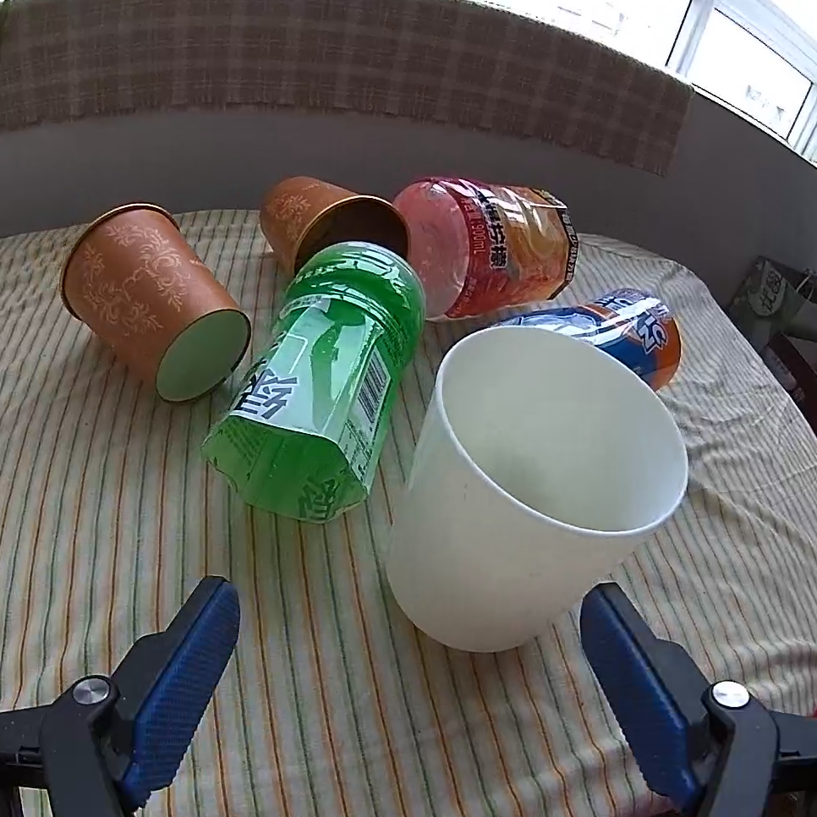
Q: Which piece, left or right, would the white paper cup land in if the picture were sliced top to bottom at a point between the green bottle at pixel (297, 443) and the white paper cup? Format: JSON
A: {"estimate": "right"}
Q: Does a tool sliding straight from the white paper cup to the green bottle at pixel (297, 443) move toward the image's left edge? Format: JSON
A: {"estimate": "yes"}
